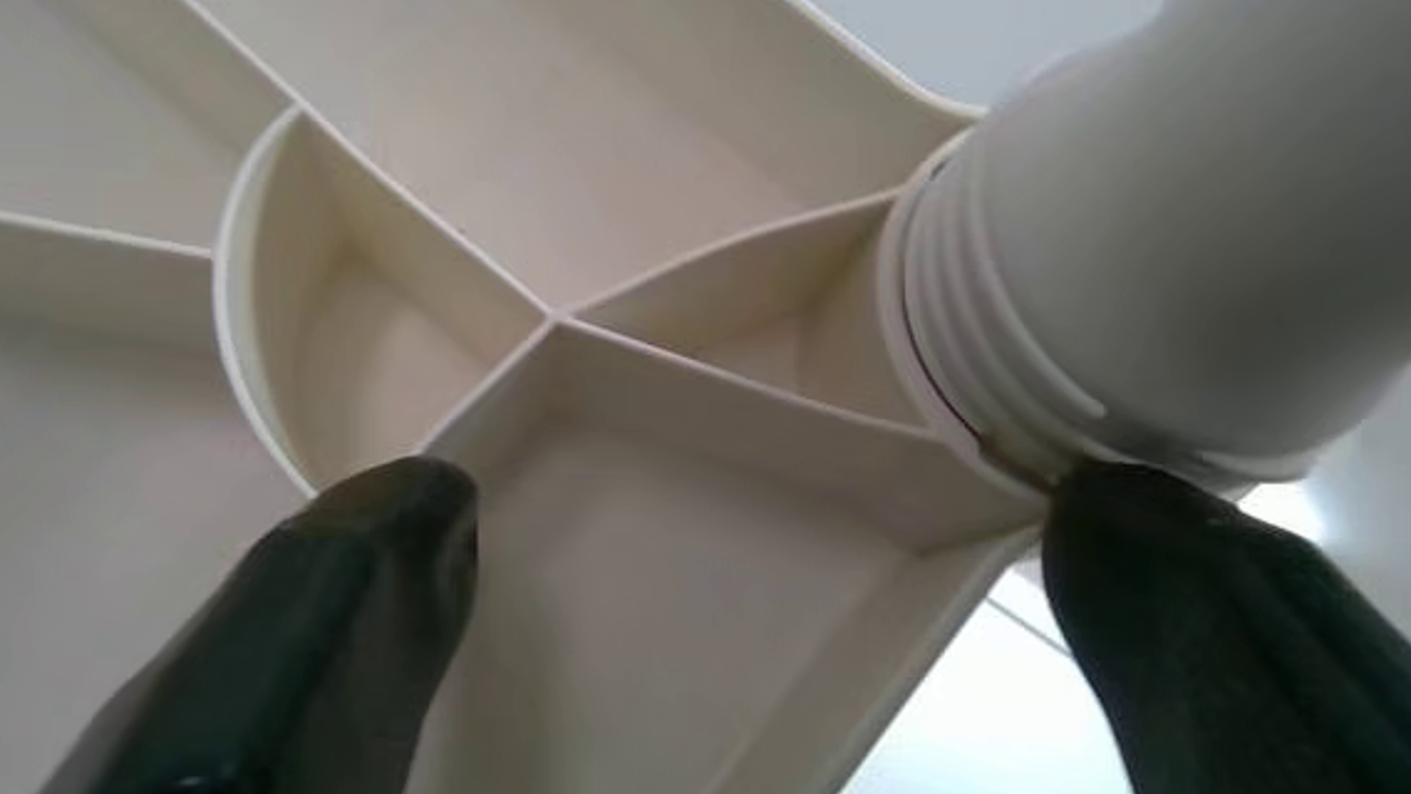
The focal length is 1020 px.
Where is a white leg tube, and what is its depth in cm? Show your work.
Location: (1186, 254)
Endpoints: (1144, 28), (1409, 359)
Apparent span = sqrt((1409 - 1144)**2 + (359 - 28)**2) = 424 px
True span ~ 3.1 cm
Distance from the camera = focal length * true span / apparent span = 1020 * 3.1 / 424 = 7.5 cm
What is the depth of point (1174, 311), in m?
0.077
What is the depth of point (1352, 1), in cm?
6.0
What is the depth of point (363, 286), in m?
0.132
